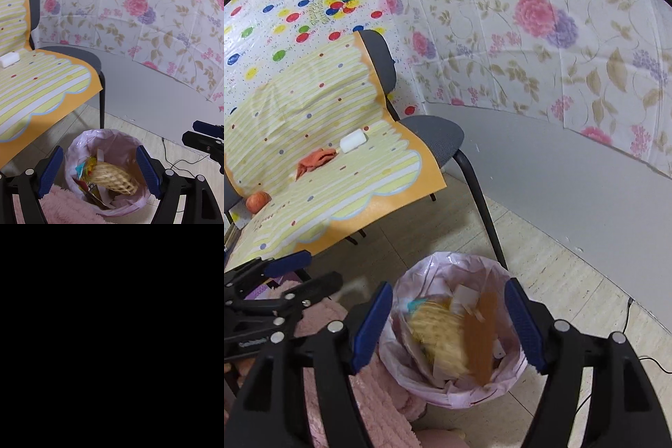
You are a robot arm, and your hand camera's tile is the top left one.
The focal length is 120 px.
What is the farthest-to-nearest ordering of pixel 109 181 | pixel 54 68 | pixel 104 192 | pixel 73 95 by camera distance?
pixel 104 192
pixel 109 181
pixel 54 68
pixel 73 95

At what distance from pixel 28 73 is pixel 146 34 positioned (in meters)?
0.48

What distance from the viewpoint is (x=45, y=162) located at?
0.08 metres

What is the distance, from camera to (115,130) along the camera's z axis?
39.5cm

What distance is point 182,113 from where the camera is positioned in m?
0.60

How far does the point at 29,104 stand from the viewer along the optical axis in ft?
0.54

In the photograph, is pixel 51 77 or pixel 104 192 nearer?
pixel 51 77

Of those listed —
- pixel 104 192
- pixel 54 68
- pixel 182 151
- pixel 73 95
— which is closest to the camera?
pixel 73 95

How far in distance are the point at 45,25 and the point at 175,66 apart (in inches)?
30.78

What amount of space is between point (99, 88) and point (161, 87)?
0.40 m

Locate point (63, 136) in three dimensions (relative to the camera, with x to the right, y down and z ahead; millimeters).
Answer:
(-278, 141, 643)

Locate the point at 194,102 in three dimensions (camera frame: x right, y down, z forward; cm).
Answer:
(44.3, -5.3, 53.2)

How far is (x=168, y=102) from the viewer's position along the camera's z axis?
1.971 ft

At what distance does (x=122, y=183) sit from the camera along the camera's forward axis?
1.014 feet

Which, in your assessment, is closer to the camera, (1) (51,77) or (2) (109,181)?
(1) (51,77)

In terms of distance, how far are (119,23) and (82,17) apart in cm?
19.5

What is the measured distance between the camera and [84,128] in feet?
2.34

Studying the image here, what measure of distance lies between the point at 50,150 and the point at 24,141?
0.48 m

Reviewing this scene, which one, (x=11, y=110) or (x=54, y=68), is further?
(x=54, y=68)

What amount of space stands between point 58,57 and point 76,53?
61mm

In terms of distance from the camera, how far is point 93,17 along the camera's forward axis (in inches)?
17.58

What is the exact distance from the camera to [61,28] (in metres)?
0.53

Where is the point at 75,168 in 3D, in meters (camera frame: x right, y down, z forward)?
(-0.102, 0.162, 0.304)
